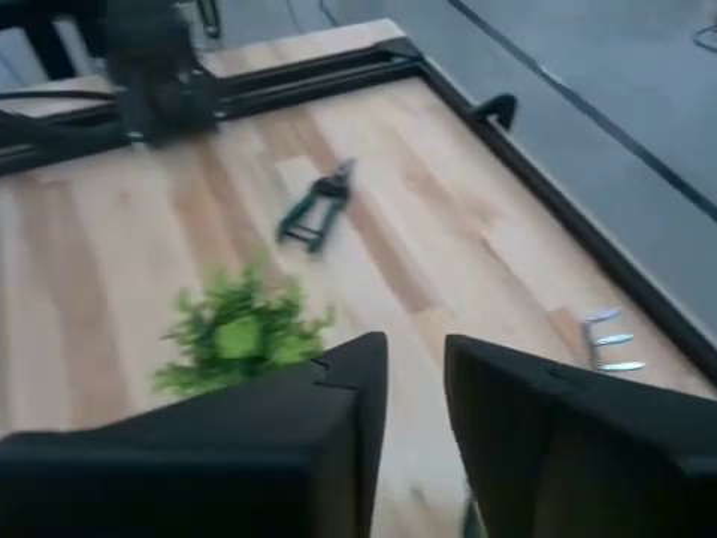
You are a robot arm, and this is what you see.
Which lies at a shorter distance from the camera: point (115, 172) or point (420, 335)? It's point (420, 335).
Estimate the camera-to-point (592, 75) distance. It's roughly 2.420 metres from the lens.
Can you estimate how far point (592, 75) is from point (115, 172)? Estimated: 2.499 metres.
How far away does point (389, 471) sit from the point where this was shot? Approximately 0.396 metres.
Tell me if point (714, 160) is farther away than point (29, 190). yes
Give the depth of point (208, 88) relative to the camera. It's 0.649 metres away.
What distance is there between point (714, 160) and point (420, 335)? Straight line: 2.207 metres.
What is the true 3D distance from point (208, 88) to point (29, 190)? My estimate is 0.248 metres.
